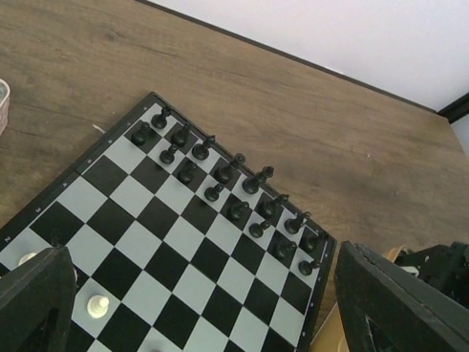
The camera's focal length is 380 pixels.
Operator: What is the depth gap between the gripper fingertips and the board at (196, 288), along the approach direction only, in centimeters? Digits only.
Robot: 17.0
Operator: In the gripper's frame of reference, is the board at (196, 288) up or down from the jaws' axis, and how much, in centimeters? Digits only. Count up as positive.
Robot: -19.4
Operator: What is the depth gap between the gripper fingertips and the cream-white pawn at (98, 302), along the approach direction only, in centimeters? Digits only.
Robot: 12.8
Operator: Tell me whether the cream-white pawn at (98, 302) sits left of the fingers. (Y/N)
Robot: Y
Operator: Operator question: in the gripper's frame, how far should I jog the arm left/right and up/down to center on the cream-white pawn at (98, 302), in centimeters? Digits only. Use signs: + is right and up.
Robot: [-7.9, -16.2]
